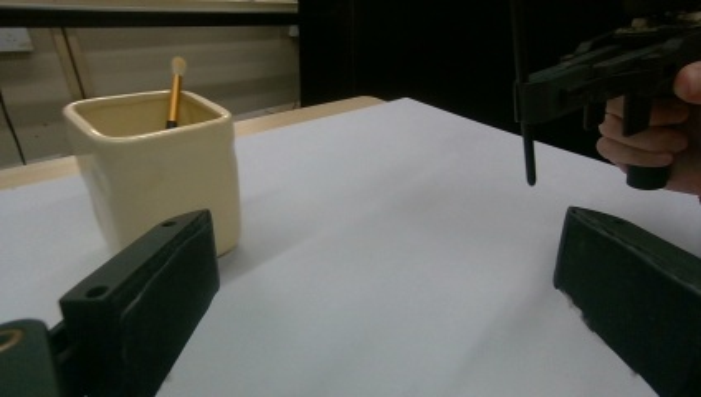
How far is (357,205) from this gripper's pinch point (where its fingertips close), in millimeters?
249

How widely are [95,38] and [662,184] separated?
154.2cm

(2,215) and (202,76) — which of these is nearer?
(2,215)

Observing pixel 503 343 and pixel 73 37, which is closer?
pixel 503 343

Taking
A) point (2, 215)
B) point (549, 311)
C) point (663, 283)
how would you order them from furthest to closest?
1. point (2, 215)
2. point (549, 311)
3. point (663, 283)

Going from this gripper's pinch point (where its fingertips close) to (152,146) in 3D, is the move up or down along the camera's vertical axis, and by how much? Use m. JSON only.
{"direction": "up", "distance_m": 0.037}

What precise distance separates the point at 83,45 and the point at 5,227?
4.007 ft

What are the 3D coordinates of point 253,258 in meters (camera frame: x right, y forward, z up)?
(-0.077, 0.282, -0.047)

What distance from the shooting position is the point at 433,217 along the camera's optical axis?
355 mm

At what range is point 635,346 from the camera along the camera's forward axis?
65mm

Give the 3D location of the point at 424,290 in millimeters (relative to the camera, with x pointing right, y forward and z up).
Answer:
(55, 269, -69)

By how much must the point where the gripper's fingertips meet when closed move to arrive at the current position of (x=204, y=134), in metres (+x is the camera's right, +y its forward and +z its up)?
(-0.100, 0.106, 0.047)

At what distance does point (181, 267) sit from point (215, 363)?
0.524 feet

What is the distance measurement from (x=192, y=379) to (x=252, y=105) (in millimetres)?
1748

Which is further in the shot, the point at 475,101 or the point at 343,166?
the point at 475,101

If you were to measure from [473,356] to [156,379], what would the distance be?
205mm

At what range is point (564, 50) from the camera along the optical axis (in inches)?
36.27

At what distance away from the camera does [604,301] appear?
0.071m

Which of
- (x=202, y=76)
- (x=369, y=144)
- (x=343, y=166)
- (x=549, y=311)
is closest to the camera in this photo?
(x=549, y=311)

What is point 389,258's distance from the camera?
298 mm

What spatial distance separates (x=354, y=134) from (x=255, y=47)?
1382mm

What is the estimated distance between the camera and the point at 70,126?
0.699ft

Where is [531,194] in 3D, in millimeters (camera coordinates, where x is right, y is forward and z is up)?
(210, 415, 5)

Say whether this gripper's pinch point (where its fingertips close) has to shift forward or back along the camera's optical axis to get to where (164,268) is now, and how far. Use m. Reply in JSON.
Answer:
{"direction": "back", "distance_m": 0.046}

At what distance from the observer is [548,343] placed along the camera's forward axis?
0.239 meters

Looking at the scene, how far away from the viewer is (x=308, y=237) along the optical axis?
0.312 meters

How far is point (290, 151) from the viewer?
455 millimetres
